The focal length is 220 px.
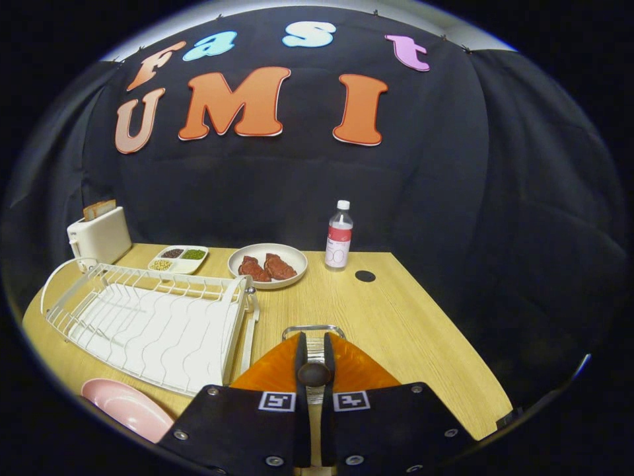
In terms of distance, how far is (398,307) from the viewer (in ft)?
1.340

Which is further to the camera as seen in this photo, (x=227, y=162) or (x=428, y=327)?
(x=227, y=162)

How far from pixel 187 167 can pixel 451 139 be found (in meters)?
0.876

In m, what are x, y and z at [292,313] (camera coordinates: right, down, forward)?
(-0.045, 0.161, 0.377)

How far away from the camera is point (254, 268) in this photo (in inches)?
19.57

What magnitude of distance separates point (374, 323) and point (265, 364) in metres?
0.321

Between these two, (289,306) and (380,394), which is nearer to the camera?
(380,394)

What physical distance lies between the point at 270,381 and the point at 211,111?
2.384 ft

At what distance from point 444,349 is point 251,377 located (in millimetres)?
355

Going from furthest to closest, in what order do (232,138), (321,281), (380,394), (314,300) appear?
1. (232,138)
2. (321,281)
3. (314,300)
4. (380,394)

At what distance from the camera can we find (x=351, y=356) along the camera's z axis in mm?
103

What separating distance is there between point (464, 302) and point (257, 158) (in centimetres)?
96.4

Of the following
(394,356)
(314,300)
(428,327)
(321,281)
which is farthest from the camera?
(321,281)

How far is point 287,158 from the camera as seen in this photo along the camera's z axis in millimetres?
590

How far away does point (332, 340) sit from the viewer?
4.90 inches

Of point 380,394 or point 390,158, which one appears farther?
point 390,158

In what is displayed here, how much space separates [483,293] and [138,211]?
52.90 inches

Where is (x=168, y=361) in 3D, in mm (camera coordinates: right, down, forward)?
(-219, 207, 209)

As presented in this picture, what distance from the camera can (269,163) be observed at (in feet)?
1.936

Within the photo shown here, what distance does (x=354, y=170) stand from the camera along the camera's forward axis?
2.050 ft

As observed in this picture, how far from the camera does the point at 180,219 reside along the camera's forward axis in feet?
2.061

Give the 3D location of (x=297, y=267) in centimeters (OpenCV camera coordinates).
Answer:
(-4.7, 8.2, 52.2)

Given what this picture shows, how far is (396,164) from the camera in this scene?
62.6 cm
